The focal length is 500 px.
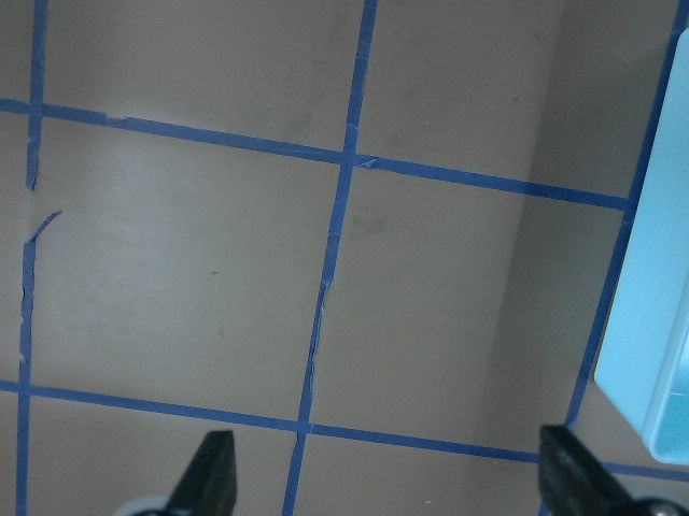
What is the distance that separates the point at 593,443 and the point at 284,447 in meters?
0.28

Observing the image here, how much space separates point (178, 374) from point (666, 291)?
1.290 ft

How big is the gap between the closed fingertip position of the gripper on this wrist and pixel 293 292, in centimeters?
27.1

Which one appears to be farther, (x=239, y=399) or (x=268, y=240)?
(x=239, y=399)

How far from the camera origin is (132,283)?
0.42 m

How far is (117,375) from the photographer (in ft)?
1.43

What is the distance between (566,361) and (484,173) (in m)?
0.18

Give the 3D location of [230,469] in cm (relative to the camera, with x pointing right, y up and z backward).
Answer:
(-3.4, -6.0, -13.9)

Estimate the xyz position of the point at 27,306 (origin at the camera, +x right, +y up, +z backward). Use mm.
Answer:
(-274, -44, -420)

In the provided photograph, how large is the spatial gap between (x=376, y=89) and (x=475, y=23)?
90 mm

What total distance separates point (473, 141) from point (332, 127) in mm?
113

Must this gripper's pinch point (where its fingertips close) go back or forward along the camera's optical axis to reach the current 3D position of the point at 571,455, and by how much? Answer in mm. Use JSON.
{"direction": "back", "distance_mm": 35}

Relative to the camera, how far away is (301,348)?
433 mm

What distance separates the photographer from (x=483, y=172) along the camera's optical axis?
404mm

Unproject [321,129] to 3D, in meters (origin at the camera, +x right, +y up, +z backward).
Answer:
(-0.024, 0.099, -0.394)

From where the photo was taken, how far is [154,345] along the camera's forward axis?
0.43 metres

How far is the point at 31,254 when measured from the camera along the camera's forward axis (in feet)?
1.35

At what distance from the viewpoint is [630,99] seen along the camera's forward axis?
15.48 inches

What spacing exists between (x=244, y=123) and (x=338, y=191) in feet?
0.30

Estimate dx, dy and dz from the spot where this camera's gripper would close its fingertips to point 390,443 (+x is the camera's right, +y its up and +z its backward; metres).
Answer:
(0.025, -0.113, -0.295)

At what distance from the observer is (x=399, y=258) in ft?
1.37

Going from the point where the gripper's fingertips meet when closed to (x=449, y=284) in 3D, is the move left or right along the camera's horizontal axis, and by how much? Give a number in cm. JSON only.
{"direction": "right", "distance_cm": 7.3}

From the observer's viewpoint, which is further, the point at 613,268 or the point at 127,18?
the point at 613,268

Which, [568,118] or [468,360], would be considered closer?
[568,118]

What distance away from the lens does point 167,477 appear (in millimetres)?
458
